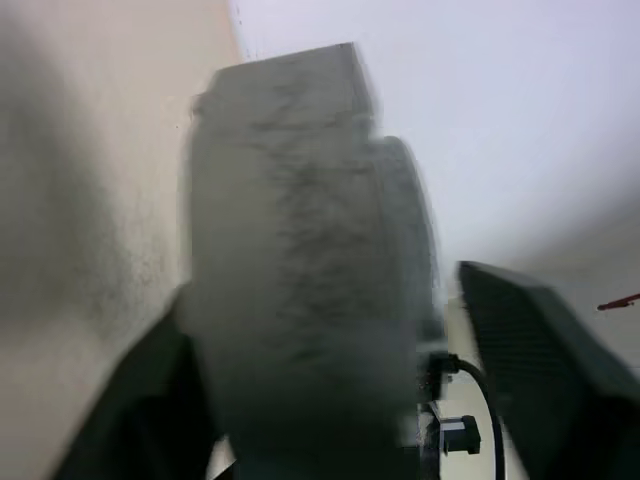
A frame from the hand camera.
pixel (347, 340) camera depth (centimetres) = 5.6
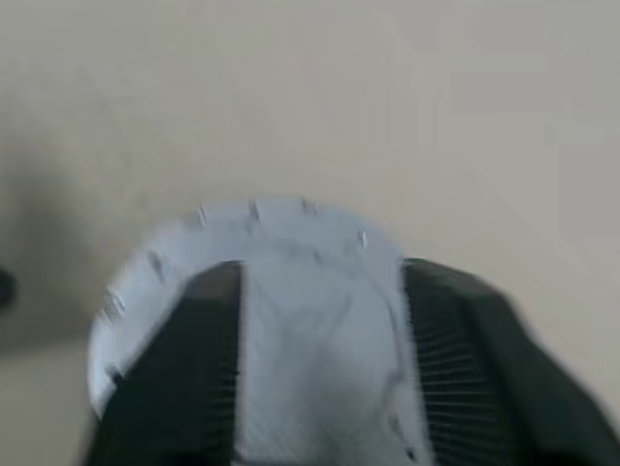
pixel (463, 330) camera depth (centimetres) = 7.6
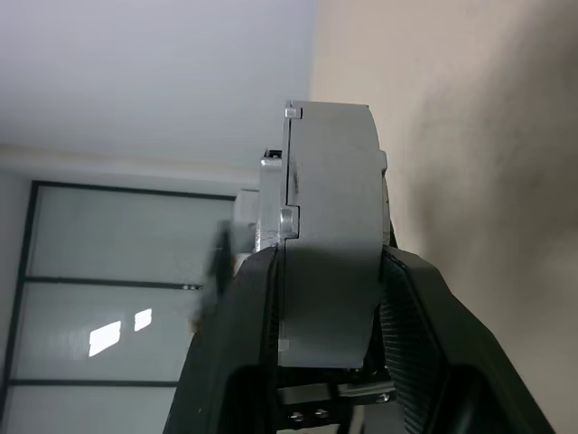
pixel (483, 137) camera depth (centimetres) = 17.9
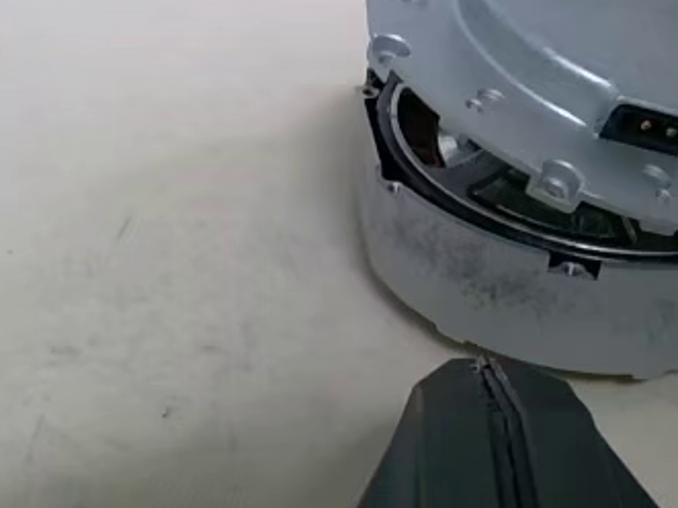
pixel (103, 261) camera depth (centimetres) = 15.3
